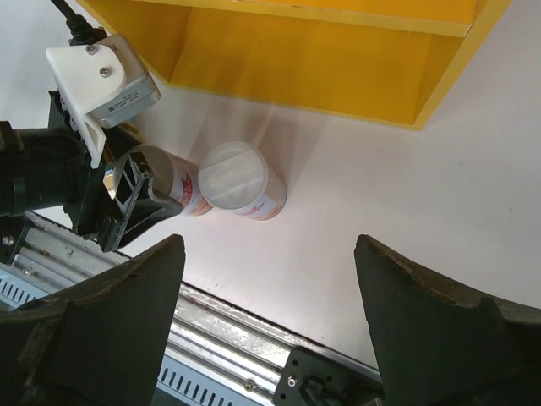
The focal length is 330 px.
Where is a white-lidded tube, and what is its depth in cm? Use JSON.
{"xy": [239, 183], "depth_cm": 29.7}
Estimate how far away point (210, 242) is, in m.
0.422
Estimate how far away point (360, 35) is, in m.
0.411
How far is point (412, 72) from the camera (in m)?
0.391
